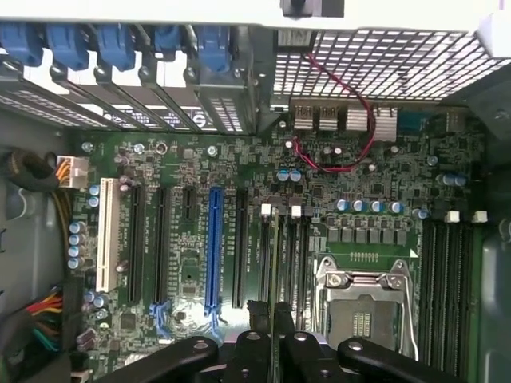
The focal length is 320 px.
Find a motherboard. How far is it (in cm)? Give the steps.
Position in the image: (217, 223)
Opposite edges: (74, 243), (480, 242)
Size in the image = √((480 − 74)² + (243 − 242)²) = 406 px
Actual size ≈ 31.3 cm
Depth = focal length × actual size ÷ size in the image = 320 × 31.3 ÷ 406 = 24.7 cm
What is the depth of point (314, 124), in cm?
24.0
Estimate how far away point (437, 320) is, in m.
0.238
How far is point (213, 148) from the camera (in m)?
0.246
